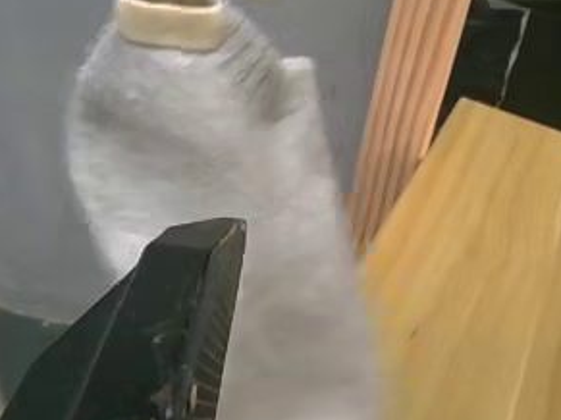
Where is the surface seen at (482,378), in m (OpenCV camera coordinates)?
(0.091, 0.076, 0.334)

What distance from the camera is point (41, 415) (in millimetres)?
66

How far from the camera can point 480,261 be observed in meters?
0.402

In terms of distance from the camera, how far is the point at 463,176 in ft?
1.542

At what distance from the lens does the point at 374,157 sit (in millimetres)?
520

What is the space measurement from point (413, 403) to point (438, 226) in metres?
0.132

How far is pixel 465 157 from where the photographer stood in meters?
0.490

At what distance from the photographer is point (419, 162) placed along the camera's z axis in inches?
20.16

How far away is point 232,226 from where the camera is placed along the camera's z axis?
9.7 cm

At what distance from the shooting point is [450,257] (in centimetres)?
40.4

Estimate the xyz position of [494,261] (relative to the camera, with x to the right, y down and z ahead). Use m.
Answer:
(0.116, 0.028, 0.402)

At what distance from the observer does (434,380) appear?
0.333 m

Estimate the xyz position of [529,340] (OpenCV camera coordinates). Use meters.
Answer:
(0.119, 0.062, 0.352)
